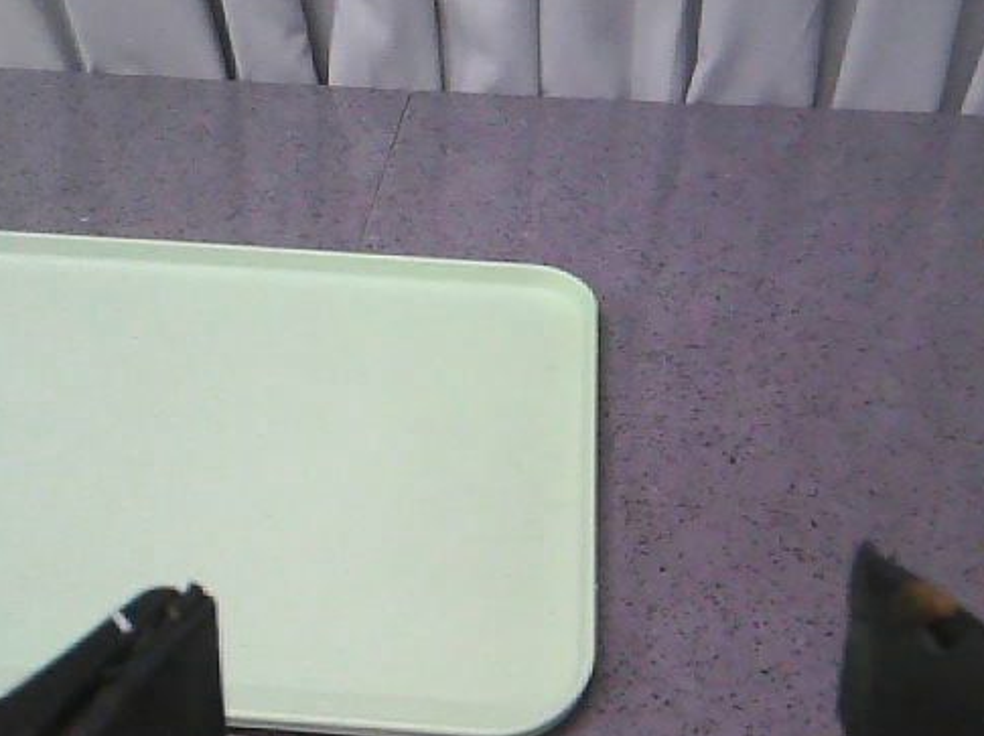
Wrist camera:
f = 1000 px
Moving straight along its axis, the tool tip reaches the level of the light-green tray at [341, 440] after 11.2 inches.
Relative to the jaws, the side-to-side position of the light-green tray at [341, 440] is 2.9 inches to the left.
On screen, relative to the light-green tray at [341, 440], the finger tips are lower.
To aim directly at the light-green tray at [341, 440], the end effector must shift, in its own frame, down.
